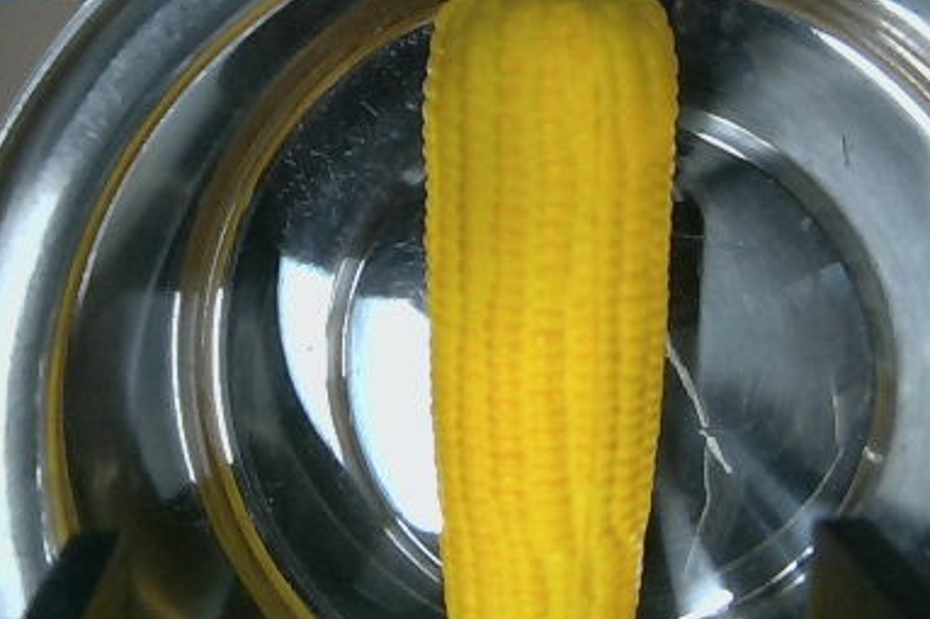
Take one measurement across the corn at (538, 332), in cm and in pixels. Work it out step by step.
Actual span ≈ 4.8 cm
Edge pixels: (433, 332), (664, 332)
Span in pixels = 664 − 433 = 231 px
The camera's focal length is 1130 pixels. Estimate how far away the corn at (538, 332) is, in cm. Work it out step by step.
Depth = focal length × actual span / span in pixels = 1130 × 4.8 / 231 = 23.5 cm
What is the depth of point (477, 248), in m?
0.23
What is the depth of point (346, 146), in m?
0.28
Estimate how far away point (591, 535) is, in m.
0.24
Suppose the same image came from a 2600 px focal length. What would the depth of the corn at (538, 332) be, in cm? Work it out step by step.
Depth = focal length × actual span / span in pixels = 2600 × 4.8 / 231 = 54.0 cm
